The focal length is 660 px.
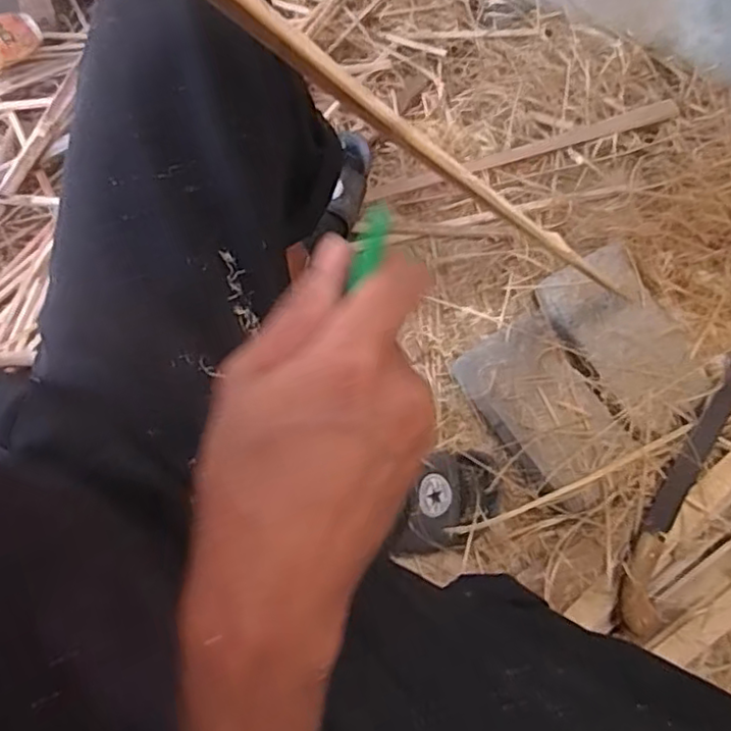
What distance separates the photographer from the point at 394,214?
0.852 meters

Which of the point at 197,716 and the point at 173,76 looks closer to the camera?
the point at 197,716

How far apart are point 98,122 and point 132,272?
91 millimetres

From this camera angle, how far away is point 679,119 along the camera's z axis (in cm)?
84.1

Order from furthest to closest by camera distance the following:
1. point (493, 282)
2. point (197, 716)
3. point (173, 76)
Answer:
point (493, 282), point (173, 76), point (197, 716)

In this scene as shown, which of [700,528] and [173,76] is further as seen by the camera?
[700,528]

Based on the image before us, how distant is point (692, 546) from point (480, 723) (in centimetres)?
39.4

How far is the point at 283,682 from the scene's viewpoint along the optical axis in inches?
8.42

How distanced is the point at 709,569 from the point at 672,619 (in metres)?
0.066

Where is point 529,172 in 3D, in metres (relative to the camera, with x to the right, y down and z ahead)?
(0.215, -0.254, 0.847)

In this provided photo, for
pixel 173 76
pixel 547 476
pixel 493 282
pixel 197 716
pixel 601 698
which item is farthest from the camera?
pixel 493 282

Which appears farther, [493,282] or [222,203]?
[493,282]

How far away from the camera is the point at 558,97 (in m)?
0.866

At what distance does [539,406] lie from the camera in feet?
2.387

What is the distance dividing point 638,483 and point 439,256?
13.53 inches

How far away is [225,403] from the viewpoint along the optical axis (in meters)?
0.214

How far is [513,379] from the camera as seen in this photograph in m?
0.742

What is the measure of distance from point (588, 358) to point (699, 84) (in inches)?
16.28

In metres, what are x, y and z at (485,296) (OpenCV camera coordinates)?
(0.151, -0.089, 0.826)

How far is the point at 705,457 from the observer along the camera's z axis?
2.349 feet

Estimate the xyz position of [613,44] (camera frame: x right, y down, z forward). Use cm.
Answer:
(33.1, -43.0, 85.1)

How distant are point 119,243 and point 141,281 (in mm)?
27

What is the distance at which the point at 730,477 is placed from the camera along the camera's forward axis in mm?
721
